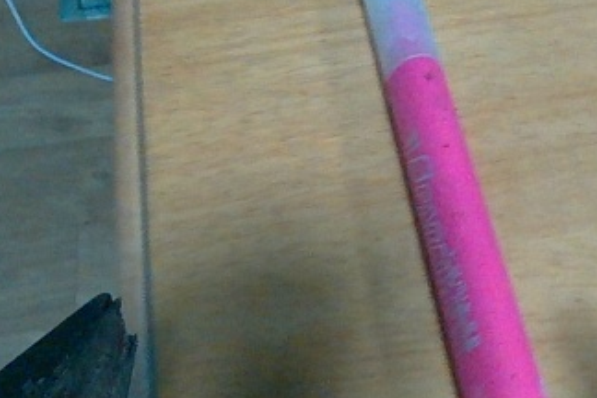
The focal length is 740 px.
(1) How much approach distance remains between the fingertips and the marker seen at <457, 225>?
Solution: Around 2.0 inches
(2) Give the lateral move that would center the gripper on the marker seen at <457, 225>.
Solution: 0.6 inches to the right
